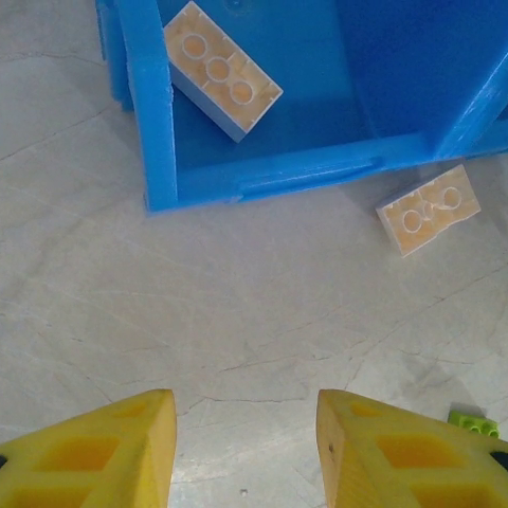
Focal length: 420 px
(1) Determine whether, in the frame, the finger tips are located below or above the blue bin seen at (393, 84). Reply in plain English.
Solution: The finger tips appear below the blue bin seen at (393, 84) in the frame.
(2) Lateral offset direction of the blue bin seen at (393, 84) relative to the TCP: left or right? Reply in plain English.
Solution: Relative to the gripper, the blue bin seen at (393, 84) is on the right.
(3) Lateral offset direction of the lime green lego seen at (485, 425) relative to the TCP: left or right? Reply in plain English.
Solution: Relative to the gripper, the lime green lego seen at (485, 425) is on the right.
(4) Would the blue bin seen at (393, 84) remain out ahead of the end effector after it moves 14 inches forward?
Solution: no
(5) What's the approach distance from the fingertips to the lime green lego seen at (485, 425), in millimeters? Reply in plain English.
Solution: Along the gripper's pointing direction, the lime green lego seen at (485, 425) lies ahead of the fingertips by 127 millimeters.
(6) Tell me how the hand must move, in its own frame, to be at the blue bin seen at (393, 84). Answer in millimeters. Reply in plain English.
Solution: In the end effector's own frame, reaching the blue bin seen at (393, 84) takes a move of 80 millimeters to the right, 58 millimeters up and 170 millimeters forward.
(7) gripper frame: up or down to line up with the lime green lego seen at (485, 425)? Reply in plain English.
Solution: In the end effector's frame, pointing straight at the lime green lego seen at (485, 425) requires the gripper to move down.
